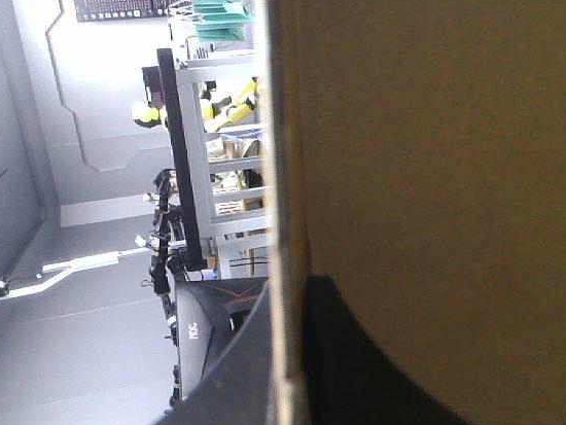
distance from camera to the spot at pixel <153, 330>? 4.1 m
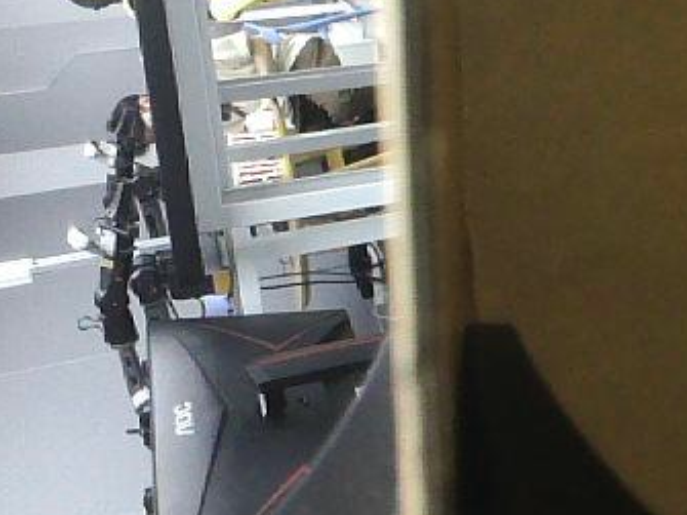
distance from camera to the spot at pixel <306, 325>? 2.4 m
